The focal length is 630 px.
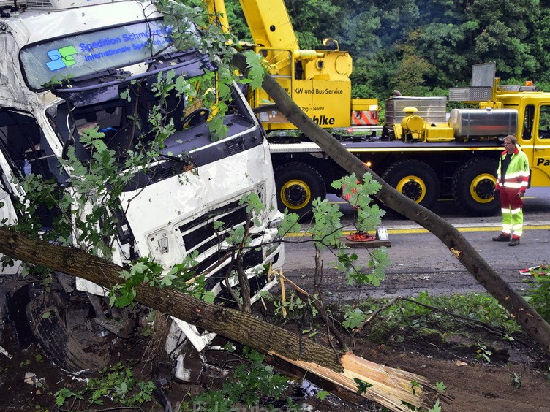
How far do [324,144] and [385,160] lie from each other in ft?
17.6

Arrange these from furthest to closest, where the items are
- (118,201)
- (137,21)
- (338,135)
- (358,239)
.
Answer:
(338,135) > (358,239) > (137,21) > (118,201)

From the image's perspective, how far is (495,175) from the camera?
34.7 ft

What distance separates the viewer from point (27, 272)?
16.3ft

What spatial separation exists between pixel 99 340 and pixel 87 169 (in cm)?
158

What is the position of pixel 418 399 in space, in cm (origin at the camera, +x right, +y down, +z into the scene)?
(99, 135, 447)

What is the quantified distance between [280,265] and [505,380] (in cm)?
202

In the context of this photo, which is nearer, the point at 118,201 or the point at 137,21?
the point at 118,201

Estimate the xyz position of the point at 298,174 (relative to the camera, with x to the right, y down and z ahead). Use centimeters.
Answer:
(37, -49, 1009)

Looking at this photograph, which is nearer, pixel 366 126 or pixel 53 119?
pixel 53 119

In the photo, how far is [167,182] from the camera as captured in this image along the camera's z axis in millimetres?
4716

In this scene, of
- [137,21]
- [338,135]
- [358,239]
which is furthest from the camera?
[338,135]

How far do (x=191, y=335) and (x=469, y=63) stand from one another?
20.4m

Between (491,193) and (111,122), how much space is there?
6.91m

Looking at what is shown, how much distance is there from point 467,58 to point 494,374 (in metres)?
19.1

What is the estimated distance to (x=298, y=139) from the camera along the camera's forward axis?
10.5 m

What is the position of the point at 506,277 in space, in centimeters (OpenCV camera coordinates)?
(267, 83, 750)

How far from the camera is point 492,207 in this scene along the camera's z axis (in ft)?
34.8

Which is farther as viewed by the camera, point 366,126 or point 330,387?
point 366,126

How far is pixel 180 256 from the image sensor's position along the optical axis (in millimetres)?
4737

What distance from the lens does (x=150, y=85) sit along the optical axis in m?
5.10

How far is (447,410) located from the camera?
4.48m

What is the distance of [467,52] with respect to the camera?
22.5 m
